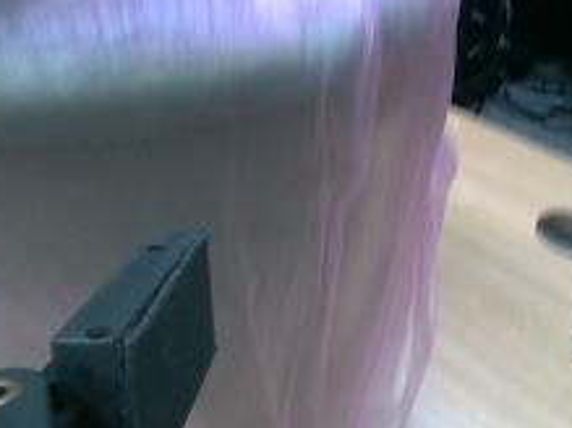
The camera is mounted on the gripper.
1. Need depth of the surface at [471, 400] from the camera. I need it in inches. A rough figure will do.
around 11in
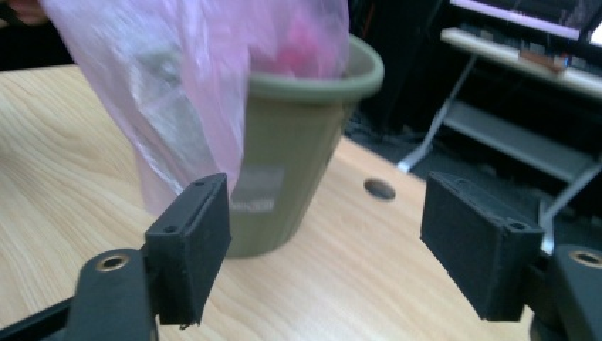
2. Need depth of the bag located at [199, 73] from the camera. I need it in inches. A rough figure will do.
around 6in
